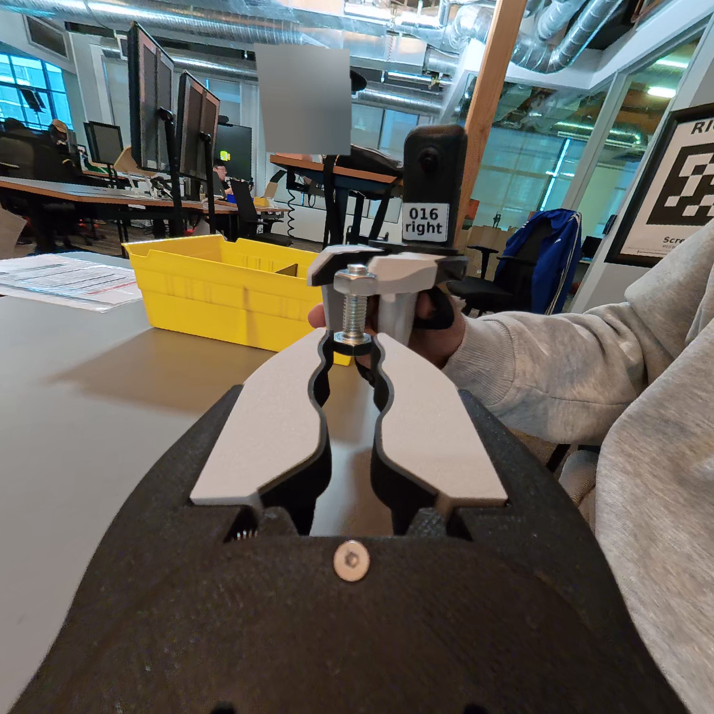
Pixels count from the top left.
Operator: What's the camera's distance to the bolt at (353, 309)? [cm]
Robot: 12.3 cm
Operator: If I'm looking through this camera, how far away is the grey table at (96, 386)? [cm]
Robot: 27.2 cm
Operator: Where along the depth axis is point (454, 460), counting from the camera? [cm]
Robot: 7.1 cm
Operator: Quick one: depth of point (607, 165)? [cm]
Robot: 397.5 cm
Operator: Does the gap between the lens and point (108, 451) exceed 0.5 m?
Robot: no
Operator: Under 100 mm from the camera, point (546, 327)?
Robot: no
